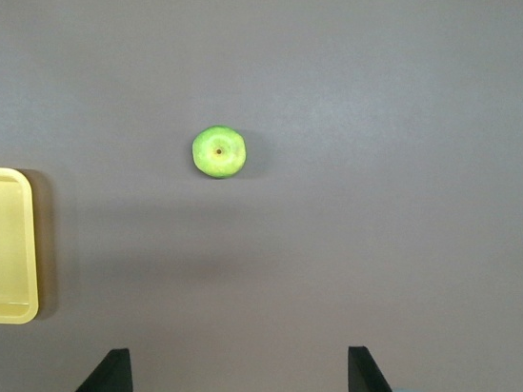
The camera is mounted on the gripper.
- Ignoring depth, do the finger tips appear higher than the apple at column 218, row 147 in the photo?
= no
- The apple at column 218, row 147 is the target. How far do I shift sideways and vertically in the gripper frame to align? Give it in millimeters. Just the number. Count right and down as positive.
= [-52, -121]
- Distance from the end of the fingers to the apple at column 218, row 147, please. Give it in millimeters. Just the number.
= 411
